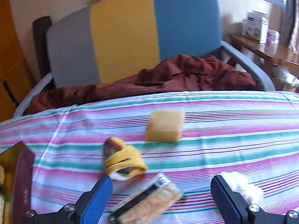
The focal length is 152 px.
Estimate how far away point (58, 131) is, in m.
0.33
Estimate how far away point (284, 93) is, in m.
0.37
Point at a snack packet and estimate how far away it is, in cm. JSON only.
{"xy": [146, 205], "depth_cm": 18.7}
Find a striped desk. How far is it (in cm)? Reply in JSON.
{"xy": [263, 140], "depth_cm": 26.0}
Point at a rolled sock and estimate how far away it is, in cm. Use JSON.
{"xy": [123, 160], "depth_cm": 21.8}
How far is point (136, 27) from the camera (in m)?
0.66
